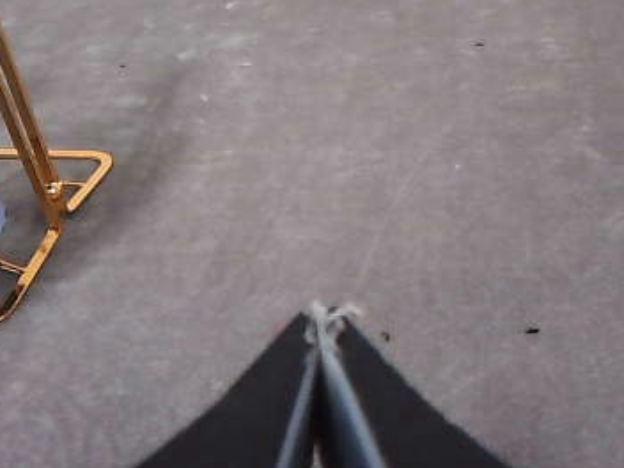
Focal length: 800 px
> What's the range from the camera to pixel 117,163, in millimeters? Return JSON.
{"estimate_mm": 411}
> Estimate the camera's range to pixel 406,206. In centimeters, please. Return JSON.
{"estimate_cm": 35.8}
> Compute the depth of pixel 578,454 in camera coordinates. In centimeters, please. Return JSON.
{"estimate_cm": 25.1}
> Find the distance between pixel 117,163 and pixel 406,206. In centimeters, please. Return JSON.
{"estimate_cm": 15.4}
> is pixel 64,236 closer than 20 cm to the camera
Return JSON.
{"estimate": false}
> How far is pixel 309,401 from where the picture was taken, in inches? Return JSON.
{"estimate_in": 4.4}
